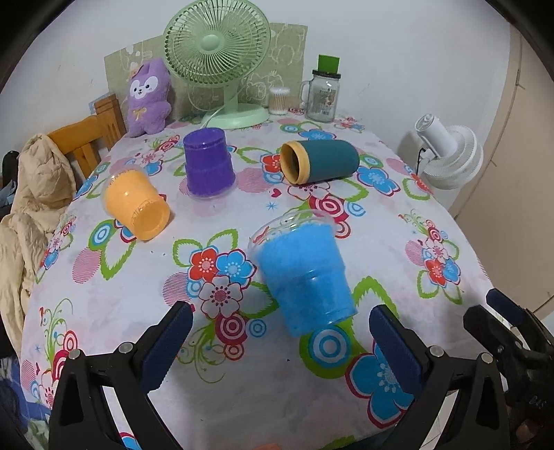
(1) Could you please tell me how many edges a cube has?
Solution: A cube has twelve edges.
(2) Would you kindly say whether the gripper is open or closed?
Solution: The gripper is open.
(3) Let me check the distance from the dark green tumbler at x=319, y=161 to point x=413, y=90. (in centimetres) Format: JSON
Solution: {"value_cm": 68.4}
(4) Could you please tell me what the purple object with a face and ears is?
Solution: It looks like a plush toy animal.
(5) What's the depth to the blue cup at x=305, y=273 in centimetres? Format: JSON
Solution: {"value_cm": 13.7}
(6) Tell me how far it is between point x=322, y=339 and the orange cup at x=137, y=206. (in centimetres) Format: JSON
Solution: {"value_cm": 22.4}
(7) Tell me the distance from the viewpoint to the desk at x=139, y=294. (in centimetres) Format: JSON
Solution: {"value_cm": 17.9}
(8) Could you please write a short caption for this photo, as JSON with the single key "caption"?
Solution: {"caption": "A robot gripper reaches over a table with a colourful floral cover and several objects on it."}
